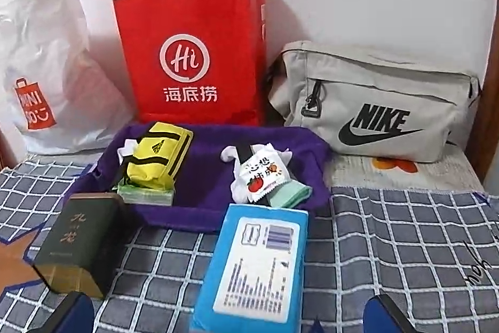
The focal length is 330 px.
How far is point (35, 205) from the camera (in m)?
0.48
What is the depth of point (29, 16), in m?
0.39
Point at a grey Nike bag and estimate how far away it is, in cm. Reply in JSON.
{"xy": [369, 102], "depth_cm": 46.4}
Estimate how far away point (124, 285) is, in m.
0.36
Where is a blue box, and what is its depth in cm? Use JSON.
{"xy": [247, 310], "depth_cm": 26.8}
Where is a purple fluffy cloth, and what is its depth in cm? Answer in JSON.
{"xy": [203, 194], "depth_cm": 46.8}
